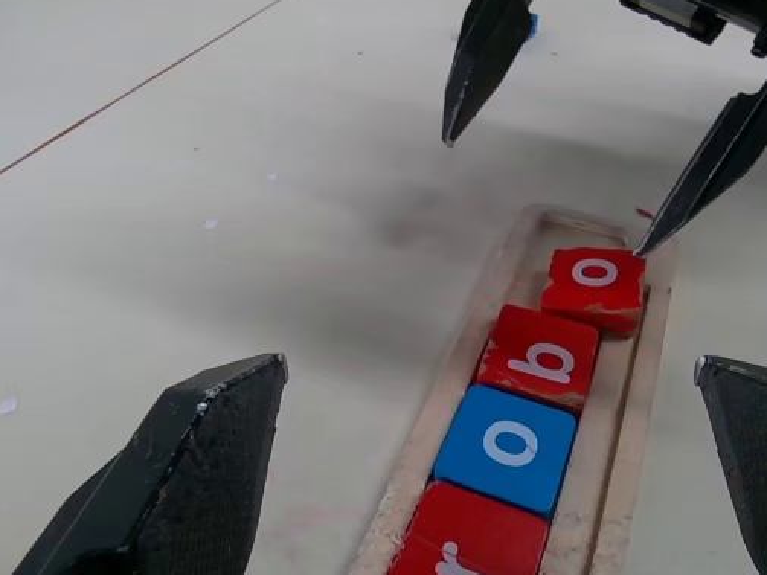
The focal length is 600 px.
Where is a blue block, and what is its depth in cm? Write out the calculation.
Pixel: (507, 444)
Edge pixels: (451, 429), (565, 467)
Apparent size = sqrt((565 - 451)**2 + (467 - 429)**2) = 120 px
Real size ~ 3.1 cm
Distance = focal length * real size / apparent size = 600 * 3.1 / 120 = 15.5 cm
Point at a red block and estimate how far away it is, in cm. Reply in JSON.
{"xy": [465, 563], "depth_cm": 13.4}
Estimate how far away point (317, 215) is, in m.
0.226
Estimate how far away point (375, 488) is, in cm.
15.5
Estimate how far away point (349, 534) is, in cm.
14.7
